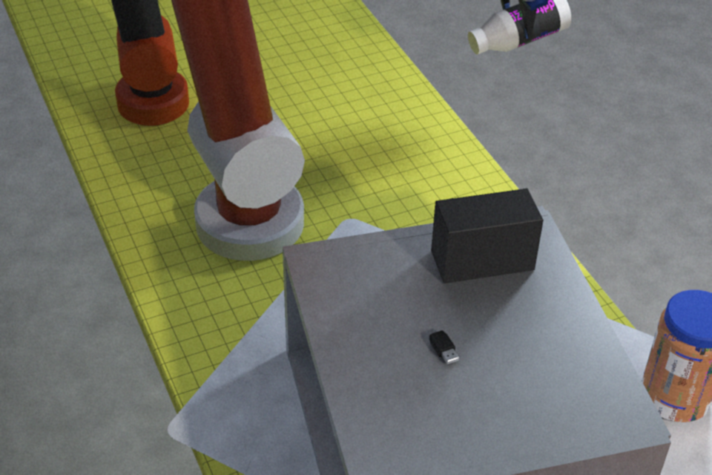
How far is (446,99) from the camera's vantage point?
10.367 feet

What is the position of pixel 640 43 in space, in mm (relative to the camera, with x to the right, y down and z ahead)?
(833, -568, 3374)

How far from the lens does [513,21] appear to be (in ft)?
4.632

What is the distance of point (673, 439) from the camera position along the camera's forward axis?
3.990 ft

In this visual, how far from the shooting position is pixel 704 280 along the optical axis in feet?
8.749

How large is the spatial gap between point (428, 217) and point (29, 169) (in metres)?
1.721

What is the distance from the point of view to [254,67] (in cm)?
124.9

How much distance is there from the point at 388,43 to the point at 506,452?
0.888m

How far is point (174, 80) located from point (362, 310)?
62.1 centimetres

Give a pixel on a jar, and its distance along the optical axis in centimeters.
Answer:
[682, 358], 116.3 centimeters

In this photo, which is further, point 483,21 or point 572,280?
point 483,21

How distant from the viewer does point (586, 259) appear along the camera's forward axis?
2712 millimetres

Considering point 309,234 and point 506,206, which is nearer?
point 506,206

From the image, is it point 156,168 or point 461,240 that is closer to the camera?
point 461,240

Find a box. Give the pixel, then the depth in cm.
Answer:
(486, 235), 111.6 cm

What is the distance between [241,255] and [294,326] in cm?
17.3

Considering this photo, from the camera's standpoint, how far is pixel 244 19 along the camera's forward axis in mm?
1204

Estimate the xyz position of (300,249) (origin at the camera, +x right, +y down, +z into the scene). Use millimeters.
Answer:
(-57, 13, 1182)

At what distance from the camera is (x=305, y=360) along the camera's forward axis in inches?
49.89
